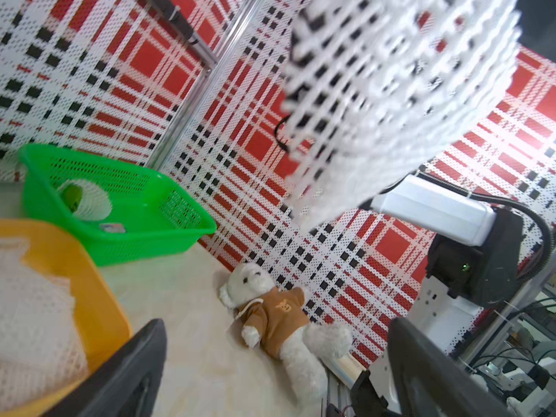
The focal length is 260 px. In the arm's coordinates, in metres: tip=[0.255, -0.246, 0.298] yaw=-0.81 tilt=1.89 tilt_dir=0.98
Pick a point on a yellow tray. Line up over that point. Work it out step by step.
Yellow tray: pixel (57, 255)
Where the gripper would land: below the picture
Gap right in the picture ≈ -0.237 m
Gap up in the picture ≈ 0.278 m
Picture right, in the arm's axes = (cos(yaw), sin(yaw)) = (cos(-0.81), sin(-0.81)) = (0.689, -0.724)
Picture up, in the arm's axes = (-sin(yaw), cos(yaw)) = (0.724, 0.689)
Move = gap right × picture right + gap up × picture up = -0.237 × (0.689, -0.724) + 0.278 × (0.724, 0.689) = (0.038, 0.363) m
Goal = tip + move = (0.255, -0.246) + (0.038, 0.363) = (0.293, 0.117) m
Distance to move = √(0.038² + 0.363²) = 0.365 m
Lined up to begin with (within 0.02 m)? 0.365 ≥ 0.02, so no
